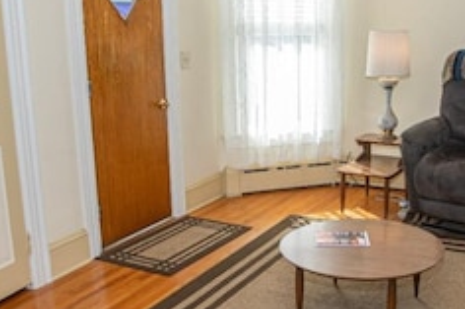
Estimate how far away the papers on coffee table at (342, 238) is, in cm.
322.1
